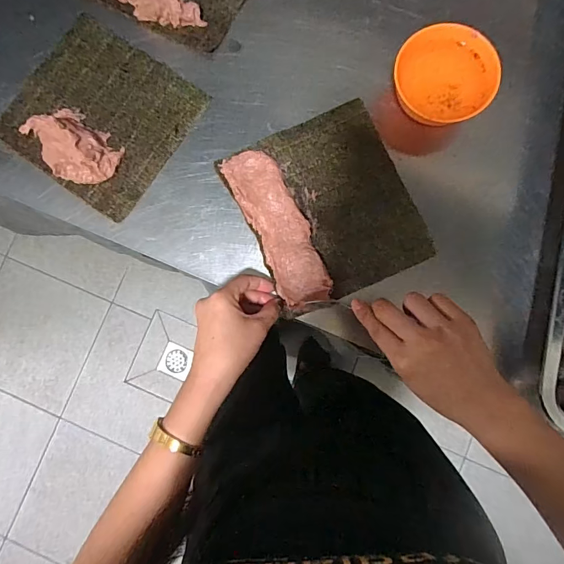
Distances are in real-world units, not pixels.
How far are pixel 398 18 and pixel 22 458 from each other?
58.96 inches

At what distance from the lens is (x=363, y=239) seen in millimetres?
451

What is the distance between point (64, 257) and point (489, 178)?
4.080 feet

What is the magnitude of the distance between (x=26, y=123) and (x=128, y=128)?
121 millimetres

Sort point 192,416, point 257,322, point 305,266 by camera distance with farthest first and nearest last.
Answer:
point 305,266, point 257,322, point 192,416

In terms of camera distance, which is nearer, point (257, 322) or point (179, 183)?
point (257, 322)

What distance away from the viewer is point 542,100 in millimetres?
455

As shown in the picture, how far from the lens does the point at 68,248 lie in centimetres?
125.2

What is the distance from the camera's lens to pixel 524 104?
0.454 m

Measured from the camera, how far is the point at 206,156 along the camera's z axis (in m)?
0.450

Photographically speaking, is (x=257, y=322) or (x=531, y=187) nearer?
(x=257, y=322)

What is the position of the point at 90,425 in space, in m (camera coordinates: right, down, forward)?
(-0.606, 0.451, 1.215)

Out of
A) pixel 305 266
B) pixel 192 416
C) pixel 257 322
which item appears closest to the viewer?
pixel 192 416

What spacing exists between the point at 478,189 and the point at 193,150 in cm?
32.7

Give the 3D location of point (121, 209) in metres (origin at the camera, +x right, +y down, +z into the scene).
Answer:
(-0.188, -0.085, 0.447)

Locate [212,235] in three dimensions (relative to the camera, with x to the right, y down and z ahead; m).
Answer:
(-0.082, -0.054, 0.448)

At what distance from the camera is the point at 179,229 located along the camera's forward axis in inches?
17.69

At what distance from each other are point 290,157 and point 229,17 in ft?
0.614

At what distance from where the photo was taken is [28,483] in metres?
1.205

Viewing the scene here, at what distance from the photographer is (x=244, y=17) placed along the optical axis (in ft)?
1.518

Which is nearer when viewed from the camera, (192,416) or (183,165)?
(192,416)

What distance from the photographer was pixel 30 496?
3.925 feet

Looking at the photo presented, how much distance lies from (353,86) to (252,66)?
12.2 cm
